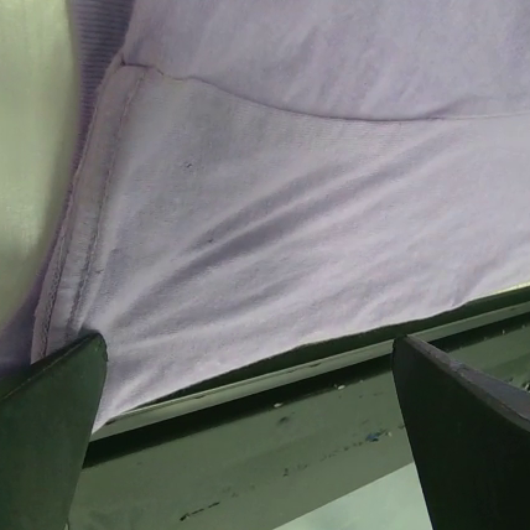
Where does the dark rail located at (348, 442) sit laterally compared with the fingertips? Round it.
Right by 0.06 m.
Forward gap along the gripper's pointing direction between gripper tips and the dark rail located at (348, 442)? Round it.
About 0.03 m.
